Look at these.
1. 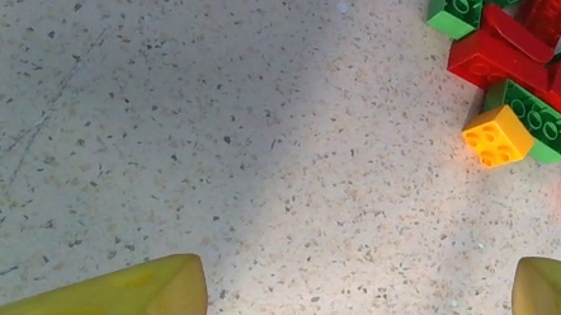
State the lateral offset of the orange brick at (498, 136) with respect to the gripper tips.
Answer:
right 8.7 cm
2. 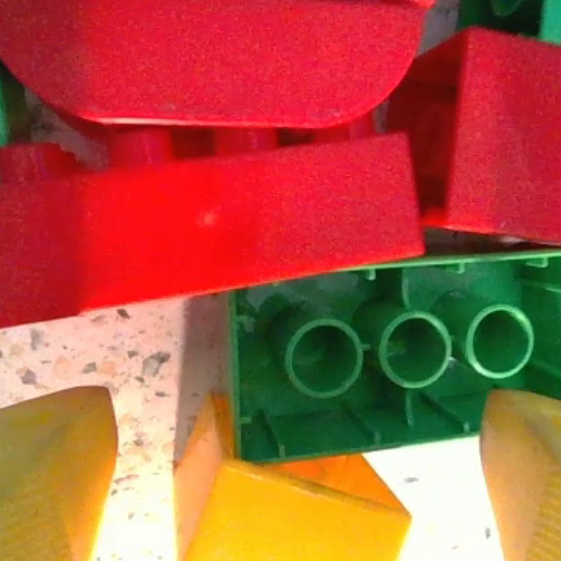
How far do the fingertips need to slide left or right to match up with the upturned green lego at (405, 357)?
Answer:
right 2.0 cm
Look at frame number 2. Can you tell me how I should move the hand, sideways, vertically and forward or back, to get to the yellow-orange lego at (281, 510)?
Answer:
left 0.2 cm / down 0.8 cm / back 1.0 cm
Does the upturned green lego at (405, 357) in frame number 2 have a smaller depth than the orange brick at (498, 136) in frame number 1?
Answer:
yes
